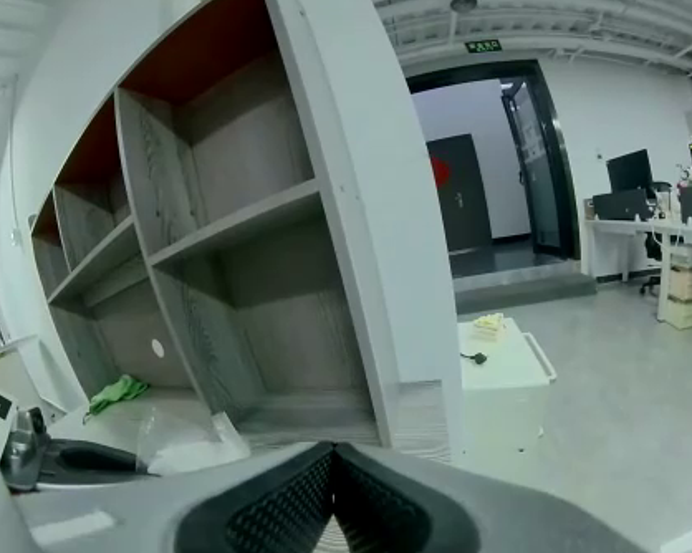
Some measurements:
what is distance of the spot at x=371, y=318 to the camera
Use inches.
9.3 inches
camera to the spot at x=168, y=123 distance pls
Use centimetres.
33.5 centimetres
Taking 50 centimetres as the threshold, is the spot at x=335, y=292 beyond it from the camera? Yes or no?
no
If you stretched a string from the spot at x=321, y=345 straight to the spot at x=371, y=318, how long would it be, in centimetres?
16.9 centimetres
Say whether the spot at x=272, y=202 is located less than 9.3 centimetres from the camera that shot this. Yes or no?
no
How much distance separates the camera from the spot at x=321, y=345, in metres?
0.379 metres
